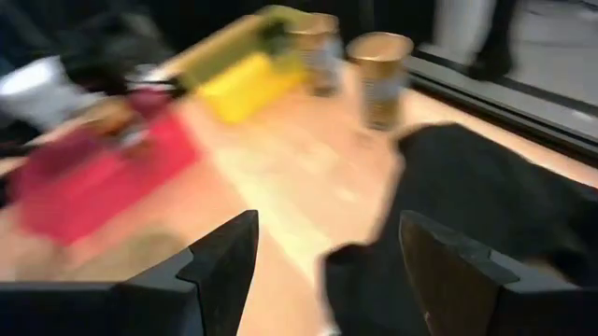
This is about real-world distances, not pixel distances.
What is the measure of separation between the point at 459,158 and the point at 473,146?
0.03m

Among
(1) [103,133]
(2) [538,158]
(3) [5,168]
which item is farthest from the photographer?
(3) [5,168]

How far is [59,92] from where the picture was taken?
1.75m

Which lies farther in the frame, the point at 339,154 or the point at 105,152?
the point at 105,152

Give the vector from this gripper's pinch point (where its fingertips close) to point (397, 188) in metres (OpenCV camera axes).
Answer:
(0.085, -0.001, 0.192)

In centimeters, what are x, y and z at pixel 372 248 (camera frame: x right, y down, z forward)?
(6.3, 7.0, 26.8)

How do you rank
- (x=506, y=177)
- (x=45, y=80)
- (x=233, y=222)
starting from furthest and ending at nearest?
1. (x=45, y=80)
2. (x=506, y=177)
3. (x=233, y=222)

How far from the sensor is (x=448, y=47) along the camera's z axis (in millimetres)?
1944

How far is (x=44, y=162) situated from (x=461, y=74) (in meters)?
1.92

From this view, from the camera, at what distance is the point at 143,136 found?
0.48m

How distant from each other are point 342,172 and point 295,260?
130mm

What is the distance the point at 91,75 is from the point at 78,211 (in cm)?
23.6

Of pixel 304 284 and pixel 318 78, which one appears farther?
pixel 318 78

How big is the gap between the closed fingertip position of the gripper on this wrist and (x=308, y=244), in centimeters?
24.0

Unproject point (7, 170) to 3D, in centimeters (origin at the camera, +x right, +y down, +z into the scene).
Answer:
(-59.2, 0.0, 60.5)

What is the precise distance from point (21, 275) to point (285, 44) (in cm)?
52.2

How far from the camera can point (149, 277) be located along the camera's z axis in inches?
2.35

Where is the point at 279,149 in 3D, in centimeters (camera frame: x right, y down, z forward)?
(-3.2, -3.0, 45.0)

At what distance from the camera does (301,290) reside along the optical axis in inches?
12.16

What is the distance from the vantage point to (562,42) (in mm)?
1695

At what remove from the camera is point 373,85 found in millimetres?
370

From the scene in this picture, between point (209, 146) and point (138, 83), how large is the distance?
21.2 centimetres

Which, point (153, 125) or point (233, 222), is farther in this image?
point (153, 125)

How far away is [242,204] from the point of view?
40.0 centimetres

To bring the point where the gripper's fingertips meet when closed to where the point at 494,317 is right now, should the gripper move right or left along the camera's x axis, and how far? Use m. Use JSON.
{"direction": "right", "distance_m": 0.029}

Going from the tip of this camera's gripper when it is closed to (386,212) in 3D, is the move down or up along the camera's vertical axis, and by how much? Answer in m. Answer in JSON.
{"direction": "down", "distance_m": 0.022}

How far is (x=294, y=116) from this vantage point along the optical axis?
0.49 meters
